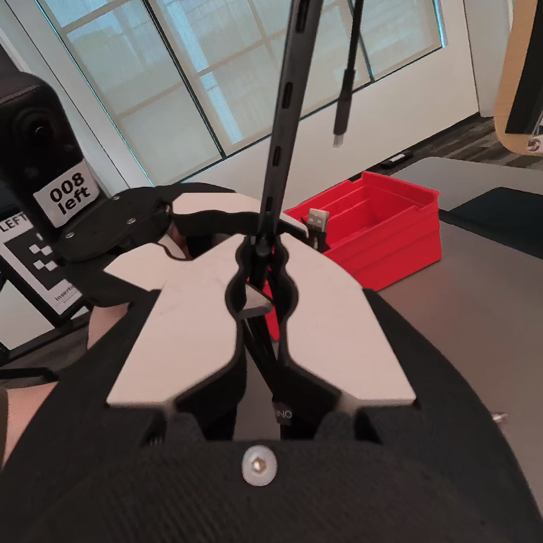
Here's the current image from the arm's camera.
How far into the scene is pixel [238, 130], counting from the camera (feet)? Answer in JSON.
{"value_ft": 8.9}
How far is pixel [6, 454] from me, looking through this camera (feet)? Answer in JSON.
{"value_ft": 1.1}
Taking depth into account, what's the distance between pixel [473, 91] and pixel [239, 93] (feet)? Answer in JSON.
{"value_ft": 7.4}
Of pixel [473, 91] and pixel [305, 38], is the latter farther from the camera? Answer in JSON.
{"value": false}
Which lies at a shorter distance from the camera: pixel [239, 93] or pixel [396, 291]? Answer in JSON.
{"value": "pixel [396, 291]"}
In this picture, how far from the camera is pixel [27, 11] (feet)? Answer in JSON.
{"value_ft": 6.7}
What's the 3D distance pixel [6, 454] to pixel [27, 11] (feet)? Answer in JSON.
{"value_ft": 10.2}
